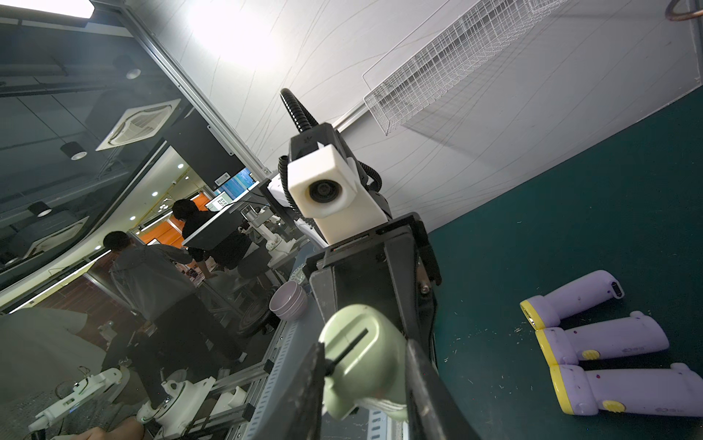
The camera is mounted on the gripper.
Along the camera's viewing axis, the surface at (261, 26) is 59 centimetres out.
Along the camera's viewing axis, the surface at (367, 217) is 19 centimetres out.
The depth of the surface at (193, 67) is 67 centimetres.
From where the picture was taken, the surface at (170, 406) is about 78 centimetres away.
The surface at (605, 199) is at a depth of 47 centimetres.
